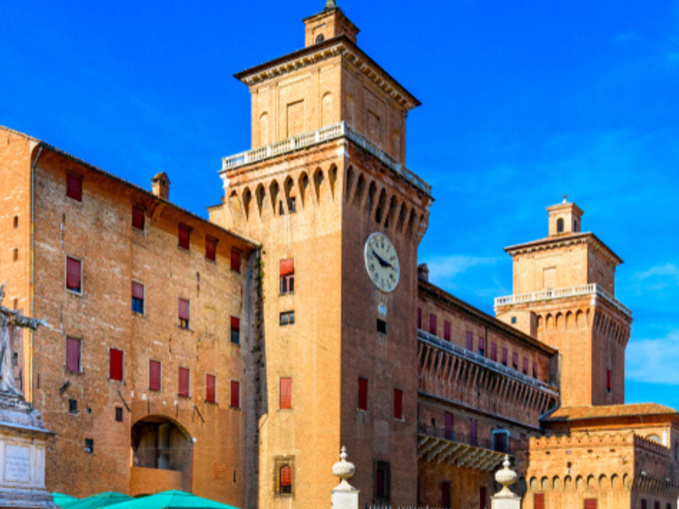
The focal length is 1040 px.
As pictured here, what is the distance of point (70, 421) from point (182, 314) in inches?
331

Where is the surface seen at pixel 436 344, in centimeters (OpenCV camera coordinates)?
(557, 519, 5988)

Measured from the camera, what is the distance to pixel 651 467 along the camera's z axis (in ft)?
231

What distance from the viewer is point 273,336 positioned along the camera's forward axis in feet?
164

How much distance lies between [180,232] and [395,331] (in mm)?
12735

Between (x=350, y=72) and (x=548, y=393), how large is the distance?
3731cm

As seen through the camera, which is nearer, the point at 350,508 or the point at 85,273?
the point at 350,508

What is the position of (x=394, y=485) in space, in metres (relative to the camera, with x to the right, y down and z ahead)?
(2.69, 11.35, 50.99)

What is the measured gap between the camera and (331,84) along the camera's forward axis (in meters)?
49.7

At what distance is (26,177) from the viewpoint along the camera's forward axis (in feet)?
131

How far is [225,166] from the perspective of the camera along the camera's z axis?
53.1 m

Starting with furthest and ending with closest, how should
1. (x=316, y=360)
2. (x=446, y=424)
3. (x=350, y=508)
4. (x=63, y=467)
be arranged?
1. (x=446, y=424)
2. (x=316, y=360)
3. (x=63, y=467)
4. (x=350, y=508)

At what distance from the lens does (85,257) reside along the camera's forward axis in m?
41.6

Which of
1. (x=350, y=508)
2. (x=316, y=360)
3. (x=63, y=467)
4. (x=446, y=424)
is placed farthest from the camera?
(x=446, y=424)

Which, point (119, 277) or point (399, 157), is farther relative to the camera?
point (399, 157)

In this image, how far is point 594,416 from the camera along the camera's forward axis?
74.8 meters

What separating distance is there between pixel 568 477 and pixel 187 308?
3436 centimetres

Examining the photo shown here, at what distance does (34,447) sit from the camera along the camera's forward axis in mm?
20657

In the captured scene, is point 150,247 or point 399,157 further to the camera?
point 399,157

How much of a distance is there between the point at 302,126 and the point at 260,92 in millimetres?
3592

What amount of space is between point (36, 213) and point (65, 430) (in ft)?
27.3

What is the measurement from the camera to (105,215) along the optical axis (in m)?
43.1

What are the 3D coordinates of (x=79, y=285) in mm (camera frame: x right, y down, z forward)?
(-10307, 1245, 41070)
